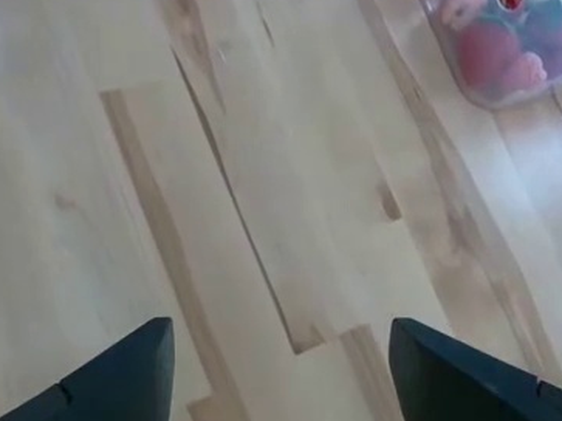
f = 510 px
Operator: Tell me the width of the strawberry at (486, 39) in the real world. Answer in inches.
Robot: 1.4 inches.
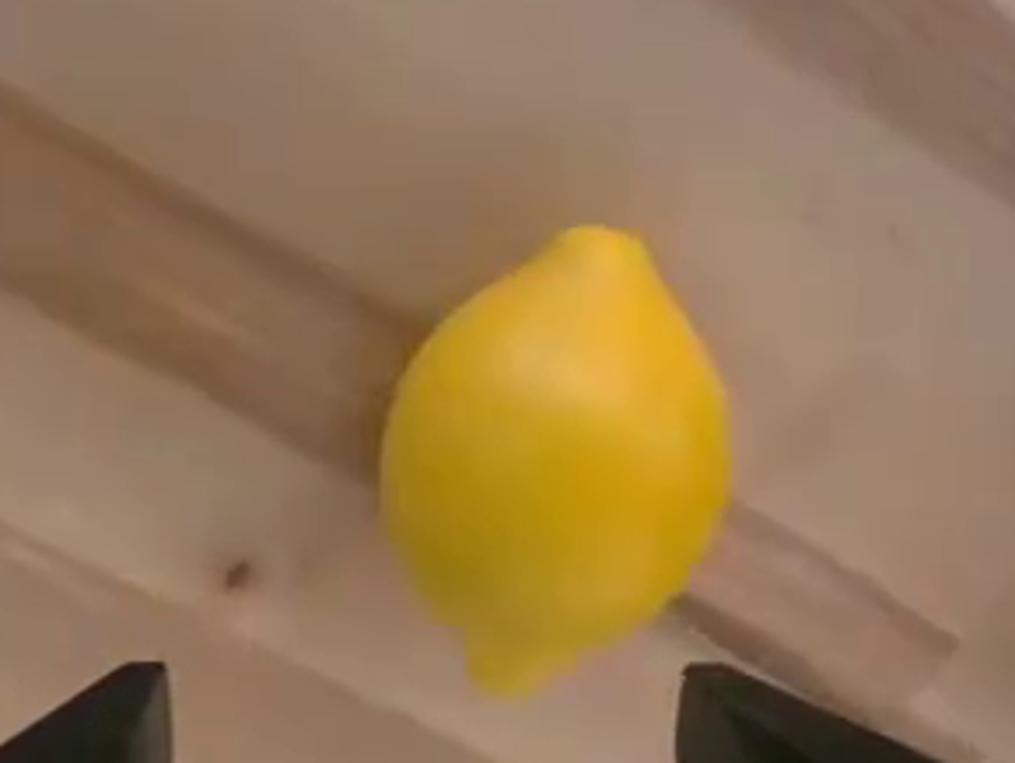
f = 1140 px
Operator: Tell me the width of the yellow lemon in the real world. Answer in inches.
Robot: 1.7 inches.
